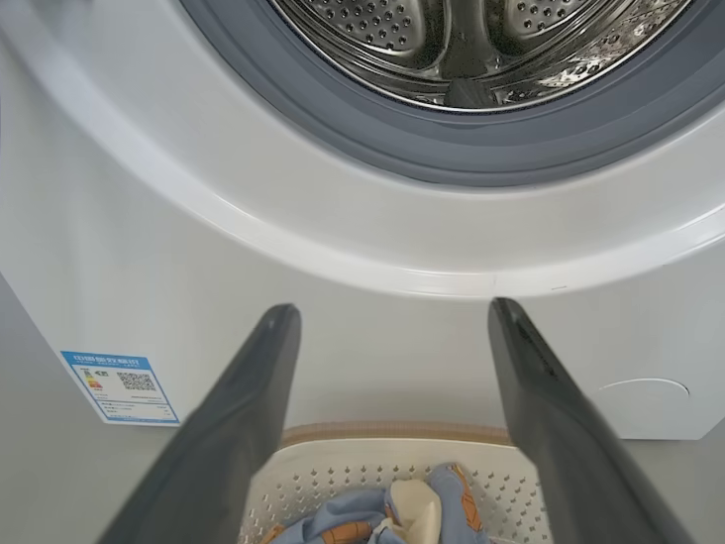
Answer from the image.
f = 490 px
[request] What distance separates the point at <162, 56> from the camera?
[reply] 225 mm
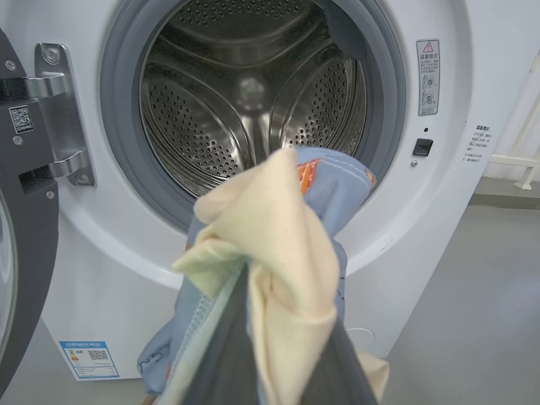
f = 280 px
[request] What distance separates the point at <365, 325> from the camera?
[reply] 480 mm
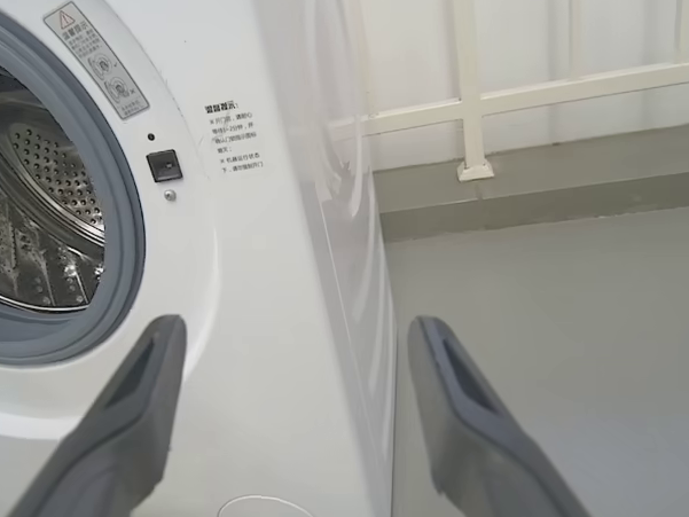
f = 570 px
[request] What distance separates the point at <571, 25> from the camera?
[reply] 1066 mm
